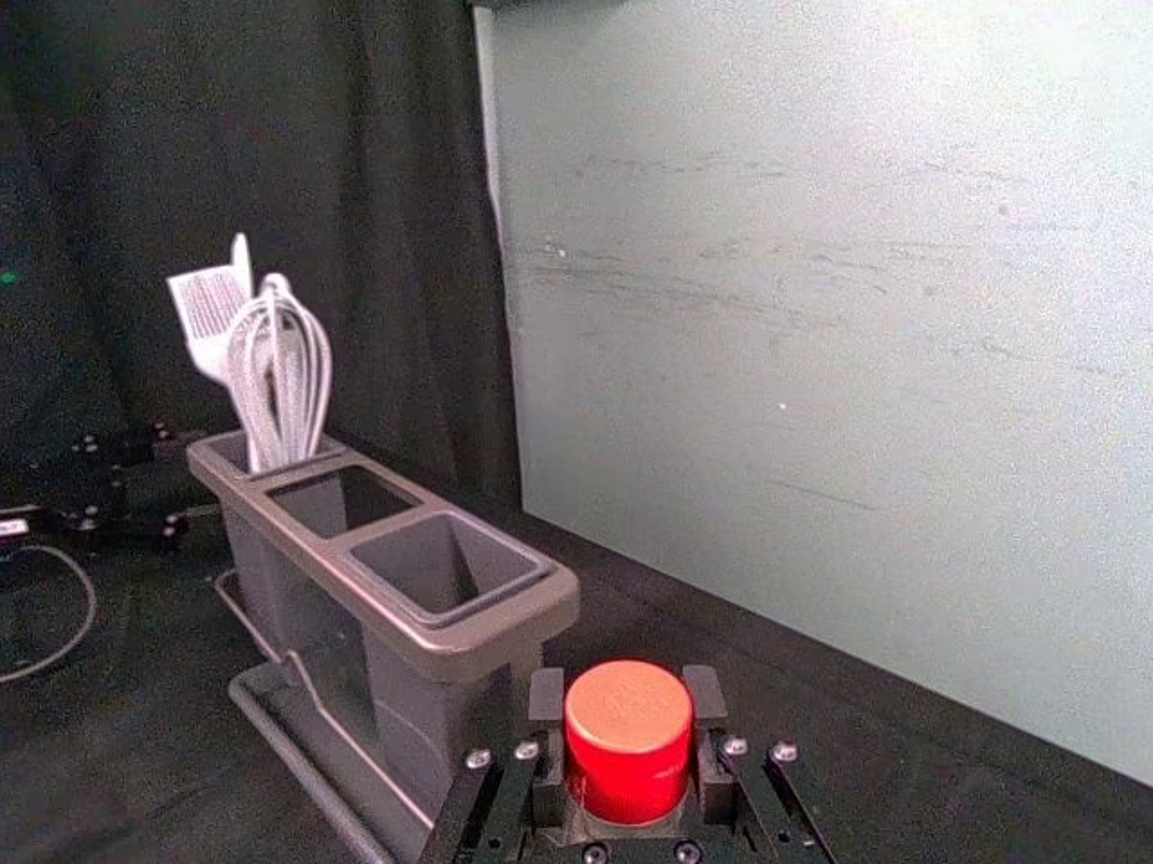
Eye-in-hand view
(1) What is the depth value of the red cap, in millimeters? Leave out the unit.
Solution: 142
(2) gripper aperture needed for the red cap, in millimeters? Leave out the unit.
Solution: 24
